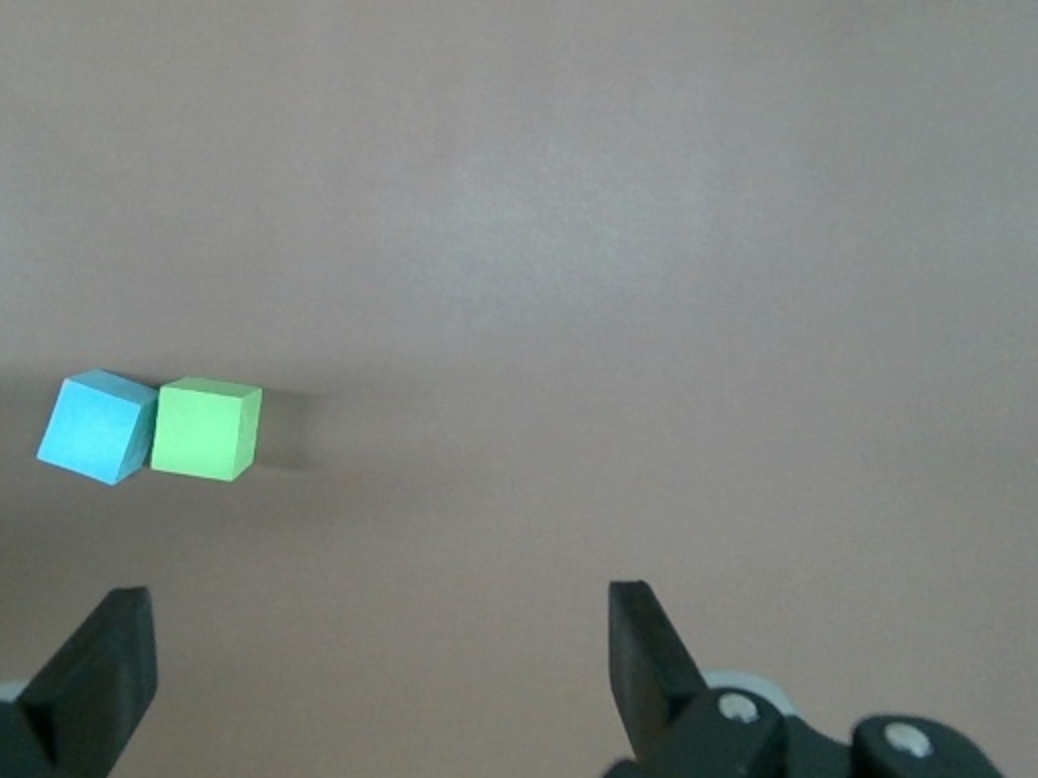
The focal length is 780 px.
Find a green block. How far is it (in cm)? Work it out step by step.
Location: (207, 427)
Edges: (157, 423), (258, 435)
Size in the image = √((258 - 157)² + (435 - 423)²) = 102 px
Physical size ≈ 7.4 cm
Distance = focal length · physical size / size in the image = 780 · 7.4 / 102 = 56.6 cm
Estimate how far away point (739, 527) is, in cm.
61.8
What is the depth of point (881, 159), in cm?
61.2
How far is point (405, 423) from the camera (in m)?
0.610
